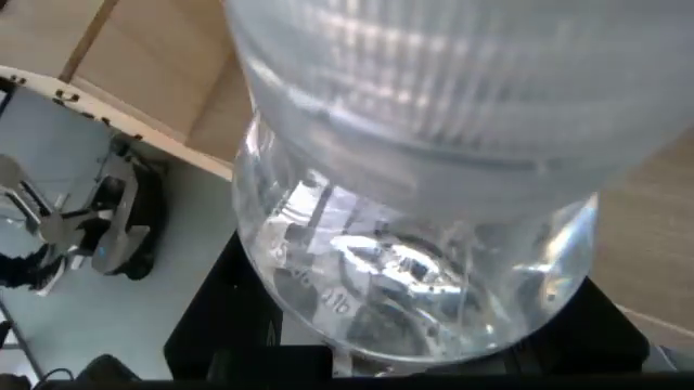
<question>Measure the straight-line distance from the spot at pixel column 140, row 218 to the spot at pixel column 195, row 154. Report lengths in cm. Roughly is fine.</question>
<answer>111 cm</answer>
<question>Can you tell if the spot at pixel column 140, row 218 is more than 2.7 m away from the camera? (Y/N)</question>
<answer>N</answer>
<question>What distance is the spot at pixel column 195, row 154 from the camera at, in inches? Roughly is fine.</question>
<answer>30 in</answer>
